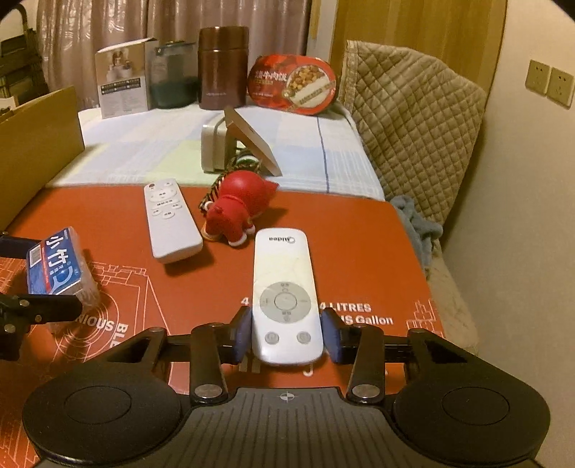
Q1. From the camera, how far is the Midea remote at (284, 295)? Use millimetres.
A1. Around 152 millimetres

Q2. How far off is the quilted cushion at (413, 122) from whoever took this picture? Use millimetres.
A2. Around 575 millimetres

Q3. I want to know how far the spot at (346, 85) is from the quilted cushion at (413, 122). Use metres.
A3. Around 0.197 metres

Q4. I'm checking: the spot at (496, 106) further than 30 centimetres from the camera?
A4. Yes

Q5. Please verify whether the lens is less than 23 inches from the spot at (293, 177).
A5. Yes

